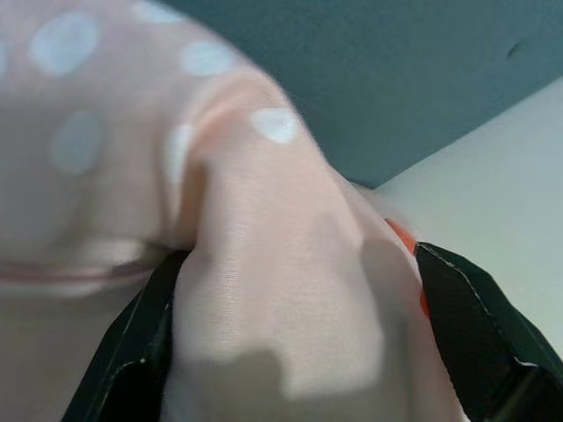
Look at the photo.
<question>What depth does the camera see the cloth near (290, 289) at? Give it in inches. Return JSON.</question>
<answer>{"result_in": 3.2}</answer>
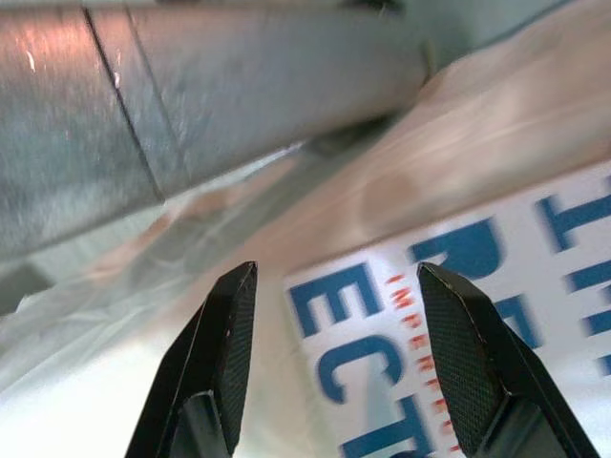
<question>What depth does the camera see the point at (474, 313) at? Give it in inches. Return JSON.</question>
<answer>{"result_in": 3.2}</answer>
